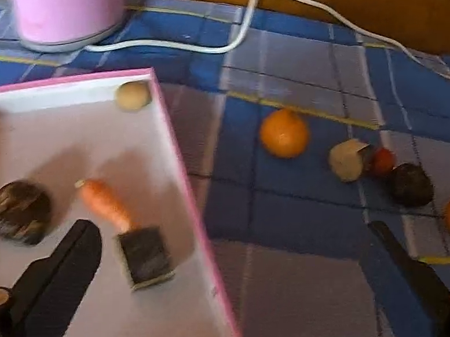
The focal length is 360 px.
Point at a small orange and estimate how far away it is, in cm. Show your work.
Position in the image: (284, 131)
Opposite edges: (273, 112), (295, 156)
Size in pixels = sqrt((295 - 273)^2 + (156 - 112)^2) = 49 px
True size: about 4.1 cm
Distance from the camera = focal length * true size / size in pixels = 360 * 4.1 / 49 = 30.1 cm
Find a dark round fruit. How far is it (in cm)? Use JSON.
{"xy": [17, 209], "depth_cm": 19.4}
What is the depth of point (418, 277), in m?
0.074
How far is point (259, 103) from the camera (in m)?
0.350
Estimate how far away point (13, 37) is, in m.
0.389
